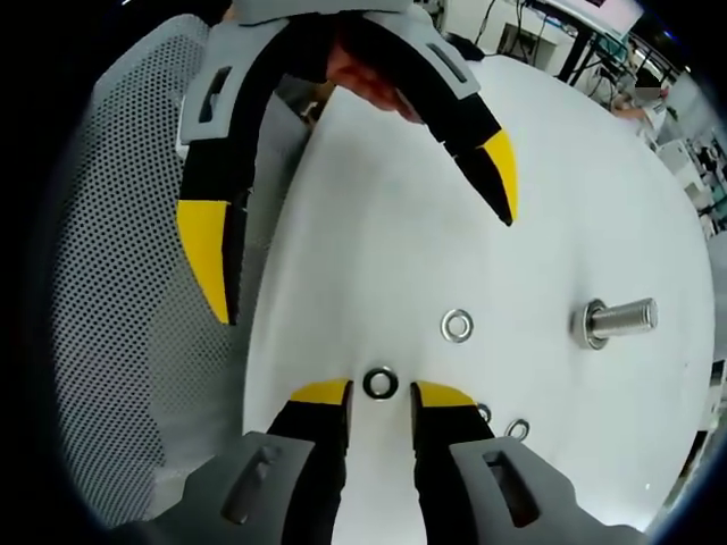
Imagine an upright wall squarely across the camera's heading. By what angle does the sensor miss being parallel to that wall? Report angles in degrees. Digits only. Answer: 74
